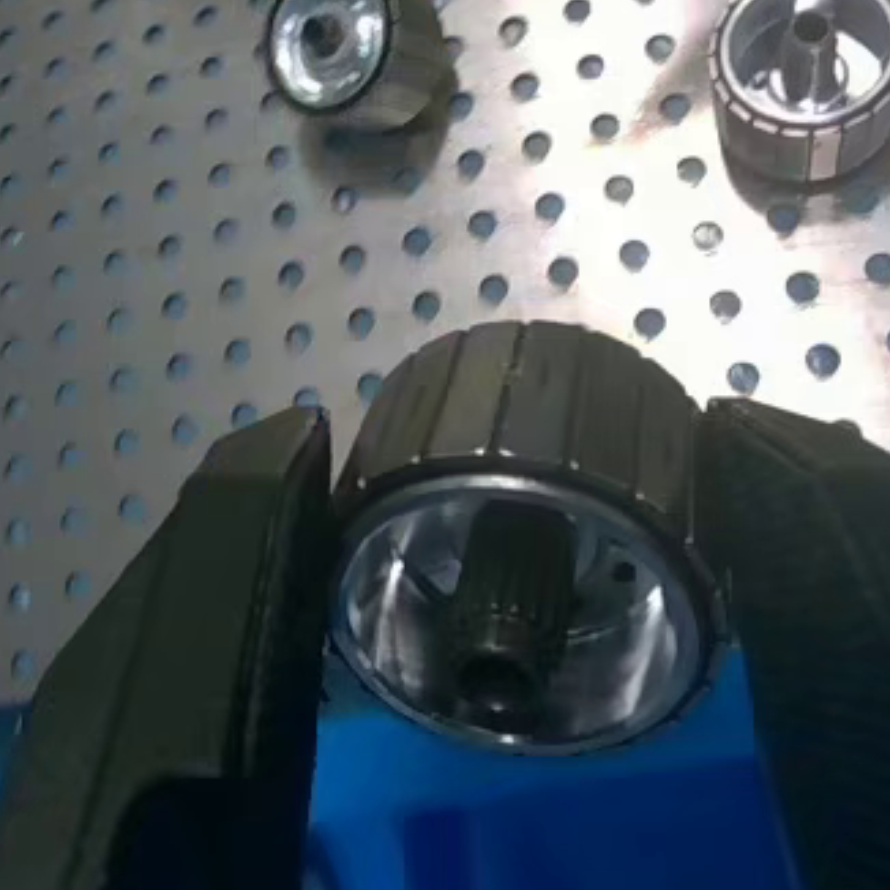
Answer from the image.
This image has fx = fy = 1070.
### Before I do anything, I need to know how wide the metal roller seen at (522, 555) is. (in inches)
1.2

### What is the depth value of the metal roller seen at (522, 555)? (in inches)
3.6

